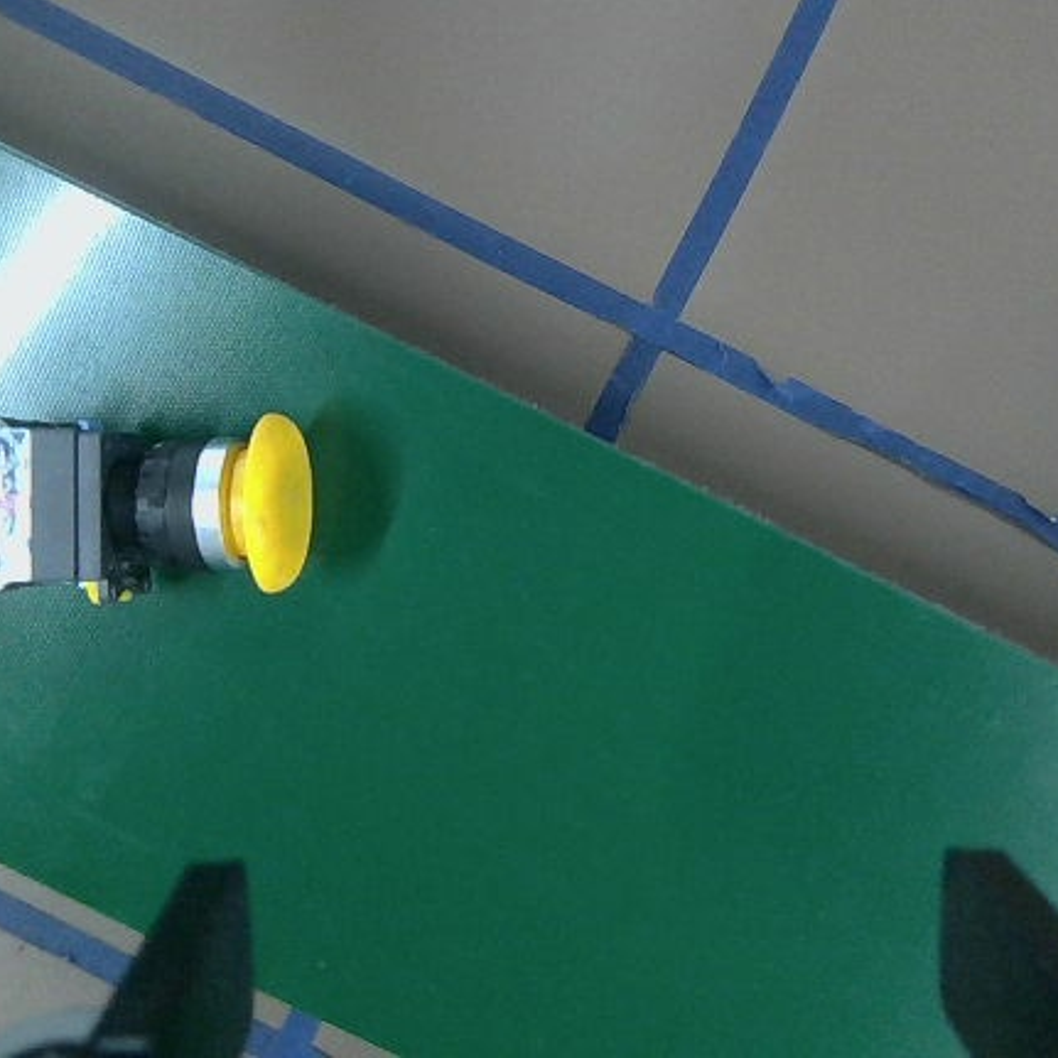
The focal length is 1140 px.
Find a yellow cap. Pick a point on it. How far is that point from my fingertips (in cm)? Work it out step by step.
Where the fingertips would meet: pixel (587, 880), depth ≈ 16.0 cm
Yellow cap: pixel (266, 482), depth ≈ 24.3 cm
Ahead = object depth - fingertip depth = 24.3 - 16.0 = 8.3 cm
Right of the fingertips ≈ -6.2 cm
Down from the fingertips ≈ -5.5 cm
Straight-line distance = √(ahead² + right² + down²) = √(8.3² + (-6.2)² + (-5.5)²) = 11.7 cm
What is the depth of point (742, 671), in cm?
26.5
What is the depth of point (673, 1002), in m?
0.265
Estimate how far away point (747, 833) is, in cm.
26.6
